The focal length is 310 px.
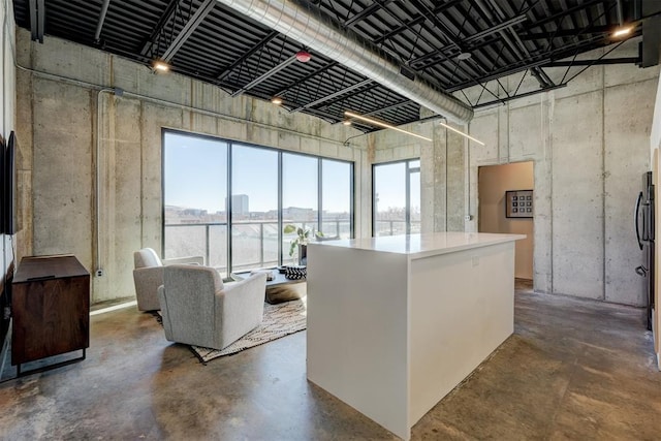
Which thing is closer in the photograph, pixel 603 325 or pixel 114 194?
pixel 603 325

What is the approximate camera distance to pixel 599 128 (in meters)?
4.74

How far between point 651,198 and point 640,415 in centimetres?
217

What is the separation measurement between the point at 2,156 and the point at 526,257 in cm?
793

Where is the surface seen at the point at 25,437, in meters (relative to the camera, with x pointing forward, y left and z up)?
(1.85, 1.82, -1.29)

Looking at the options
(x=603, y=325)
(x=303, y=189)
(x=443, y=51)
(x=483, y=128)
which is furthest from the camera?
(x=303, y=189)

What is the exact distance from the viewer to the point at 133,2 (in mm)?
3570

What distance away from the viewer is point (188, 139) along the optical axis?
18.4 feet

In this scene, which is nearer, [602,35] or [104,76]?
[602,35]

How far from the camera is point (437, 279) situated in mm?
2148

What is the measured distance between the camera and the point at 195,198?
223 inches

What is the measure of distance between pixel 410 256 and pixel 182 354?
2.43 m

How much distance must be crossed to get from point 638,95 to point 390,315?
533 cm

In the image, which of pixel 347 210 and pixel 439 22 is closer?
pixel 439 22

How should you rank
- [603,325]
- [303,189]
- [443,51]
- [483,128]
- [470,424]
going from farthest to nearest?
1. [303,189]
2. [483,128]
3. [443,51]
4. [603,325]
5. [470,424]

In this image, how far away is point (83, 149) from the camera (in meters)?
4.48

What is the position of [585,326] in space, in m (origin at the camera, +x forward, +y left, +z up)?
(3.69, -3.03, -1.27)

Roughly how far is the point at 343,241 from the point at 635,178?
4.82m

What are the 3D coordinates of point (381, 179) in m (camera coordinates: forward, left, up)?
(8.88, -1.47, 1.19)

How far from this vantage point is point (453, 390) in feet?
7.68

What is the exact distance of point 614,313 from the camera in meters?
4.18

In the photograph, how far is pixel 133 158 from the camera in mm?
4906

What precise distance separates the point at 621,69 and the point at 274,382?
6.21 metres
